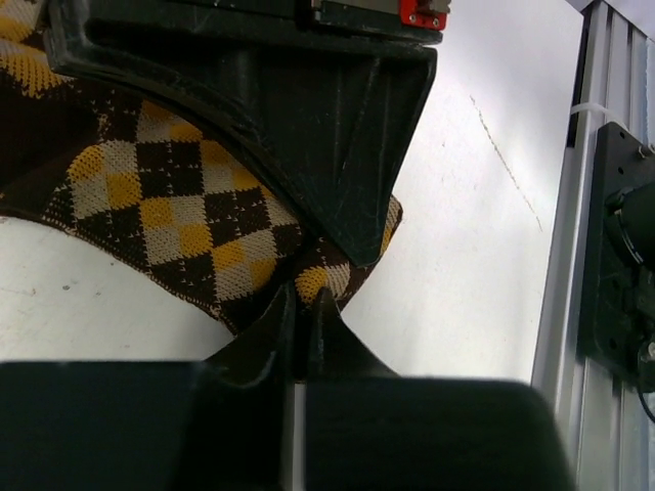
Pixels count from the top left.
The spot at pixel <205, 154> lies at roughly 167 mm from the camera.
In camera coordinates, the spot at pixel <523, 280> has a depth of 229 mm.
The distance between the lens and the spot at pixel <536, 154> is 276 mm.
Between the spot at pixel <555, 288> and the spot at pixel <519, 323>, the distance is 42 mm.
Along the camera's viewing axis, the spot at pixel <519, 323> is 217 mm out.
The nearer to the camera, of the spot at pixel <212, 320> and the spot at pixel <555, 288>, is the spot at pixel <212, 320>.
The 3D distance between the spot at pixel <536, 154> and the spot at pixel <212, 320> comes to 245 mm.
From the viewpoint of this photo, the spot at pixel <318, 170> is 121 mm away.
